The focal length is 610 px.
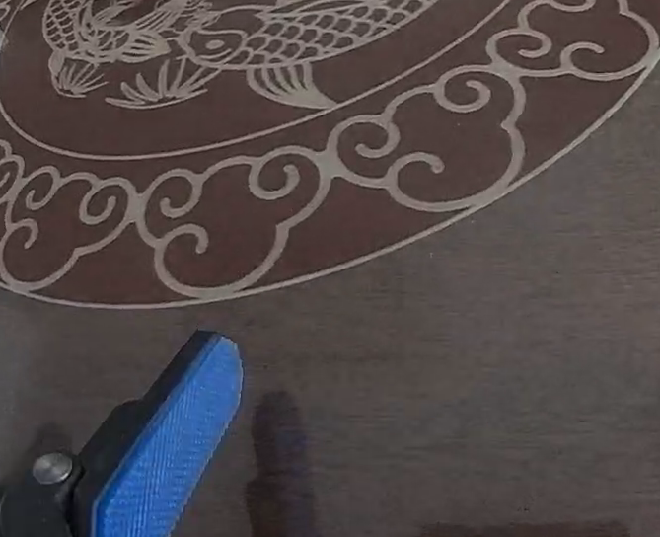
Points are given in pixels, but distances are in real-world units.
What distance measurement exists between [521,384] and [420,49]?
105 millimetres

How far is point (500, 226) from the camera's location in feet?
0.45

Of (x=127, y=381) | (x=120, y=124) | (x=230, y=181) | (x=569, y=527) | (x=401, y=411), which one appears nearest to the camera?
(x=569, y=527)

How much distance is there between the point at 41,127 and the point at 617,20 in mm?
202

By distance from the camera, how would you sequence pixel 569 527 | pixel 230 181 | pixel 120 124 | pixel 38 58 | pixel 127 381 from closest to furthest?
pixel 569 527 → pixel 127 381 → pixel 230 181 → pixel 120 124 → pixel 38 58

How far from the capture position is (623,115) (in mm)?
141

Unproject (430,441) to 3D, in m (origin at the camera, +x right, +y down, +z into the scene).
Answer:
(0.019, 0.035, 0.117)

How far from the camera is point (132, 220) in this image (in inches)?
6.59

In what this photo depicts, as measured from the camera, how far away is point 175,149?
17.6 centimetres

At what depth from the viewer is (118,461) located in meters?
0.08

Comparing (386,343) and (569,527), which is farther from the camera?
(386,343)

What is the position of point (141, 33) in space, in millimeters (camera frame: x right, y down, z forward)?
(-77, -86, 215)

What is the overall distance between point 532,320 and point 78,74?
0.614 feet

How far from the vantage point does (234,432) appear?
0.13 m

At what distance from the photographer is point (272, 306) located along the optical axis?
0.14 metres

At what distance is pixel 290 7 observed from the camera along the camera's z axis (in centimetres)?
19.8

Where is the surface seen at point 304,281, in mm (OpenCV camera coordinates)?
(-6, 3, 143)

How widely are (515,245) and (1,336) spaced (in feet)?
0.48

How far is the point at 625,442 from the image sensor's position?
0.346 ft

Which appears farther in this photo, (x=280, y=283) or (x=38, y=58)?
(x=38, y=58)

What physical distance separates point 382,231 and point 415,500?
0.06 meters

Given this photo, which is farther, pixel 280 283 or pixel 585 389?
pixel 280 283

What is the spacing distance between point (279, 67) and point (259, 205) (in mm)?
52
